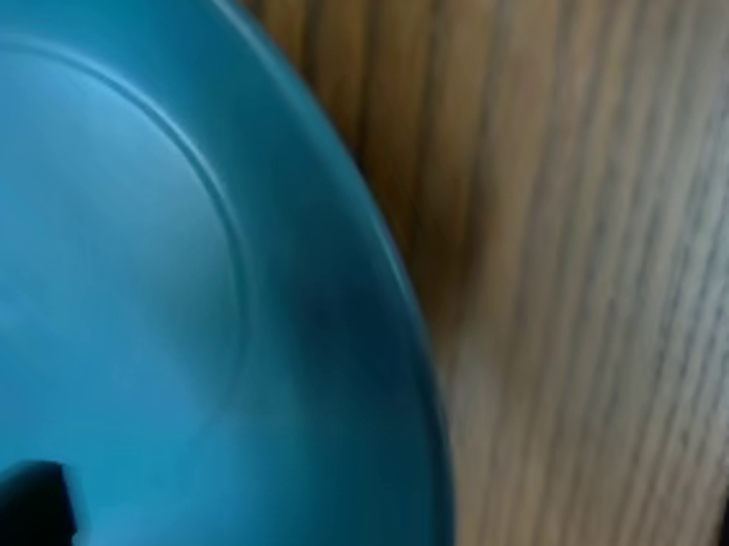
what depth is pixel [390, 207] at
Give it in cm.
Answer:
approx. 14.5 cm
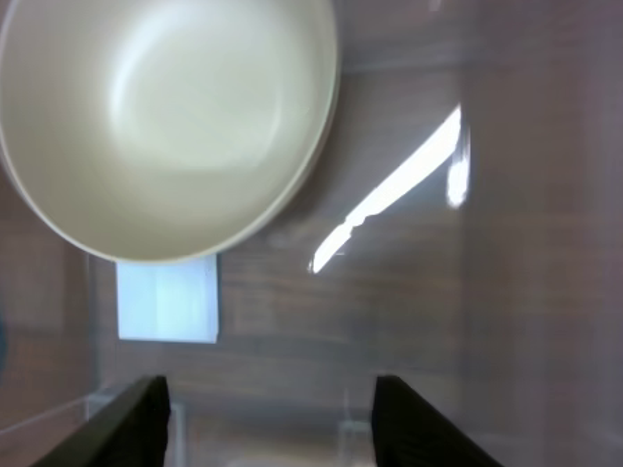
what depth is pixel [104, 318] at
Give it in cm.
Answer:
approx. 30.5 cm
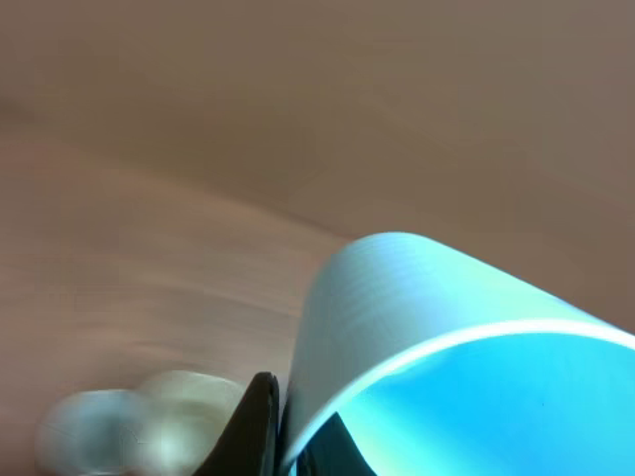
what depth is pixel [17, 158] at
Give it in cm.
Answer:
approx. 60.7 cm
